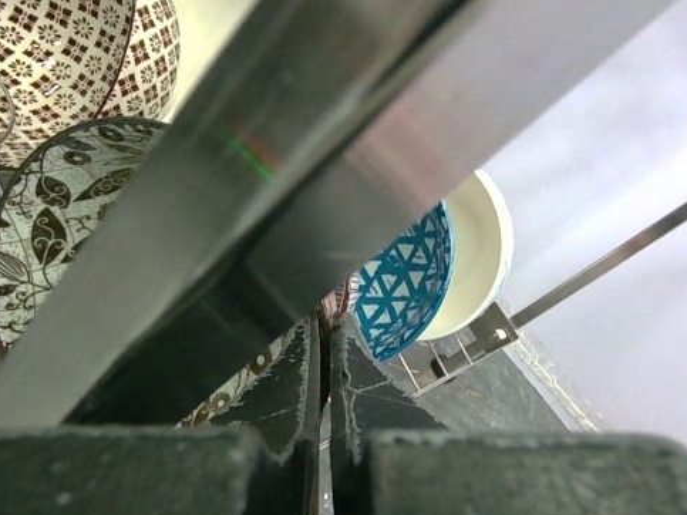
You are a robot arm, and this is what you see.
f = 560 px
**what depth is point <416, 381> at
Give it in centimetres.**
41.9 centimetres

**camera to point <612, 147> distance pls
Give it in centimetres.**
47.6 centimetres

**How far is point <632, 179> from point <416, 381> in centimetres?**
25.8 centimetres

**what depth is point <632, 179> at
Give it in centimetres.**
47.8 centimetres

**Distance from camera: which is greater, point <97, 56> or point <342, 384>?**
point <97, 56>

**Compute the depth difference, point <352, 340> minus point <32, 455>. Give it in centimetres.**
8.5 centimetres

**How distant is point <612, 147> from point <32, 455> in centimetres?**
51.9 centimetres

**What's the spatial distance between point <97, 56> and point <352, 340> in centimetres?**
24.4 centimetres

